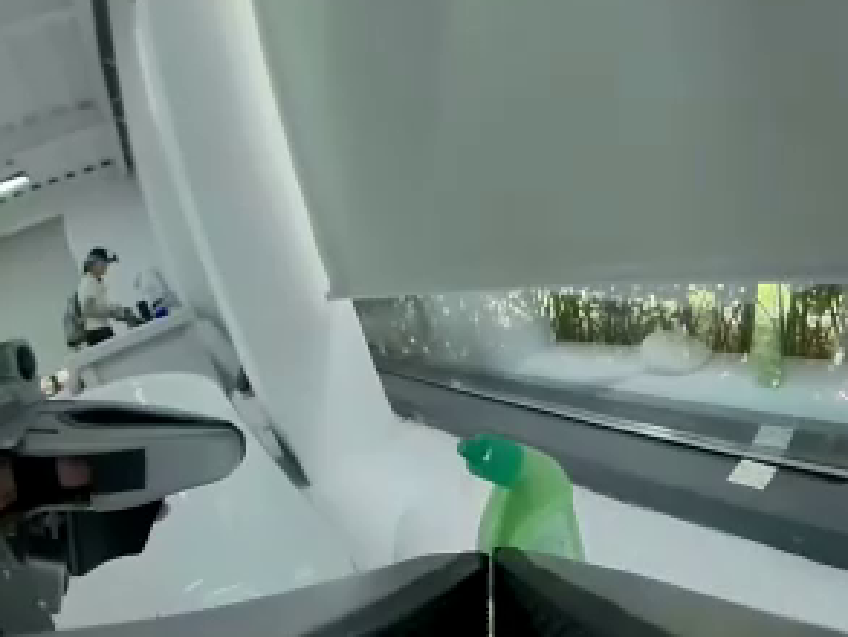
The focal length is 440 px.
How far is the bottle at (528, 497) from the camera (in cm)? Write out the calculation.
True size ≈ 6.1 cm
Edges: (488, 505), (571, 490)
Size in pixels = sqrt((571 - 488)^2 + (505 - 490)^2) = 84 px
Depth = focal length * true size / size in pixels = 440 * 6.1 / 84 = 32.0 cm
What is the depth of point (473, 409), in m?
0.791
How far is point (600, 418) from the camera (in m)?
0.618
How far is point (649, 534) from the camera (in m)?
0.451
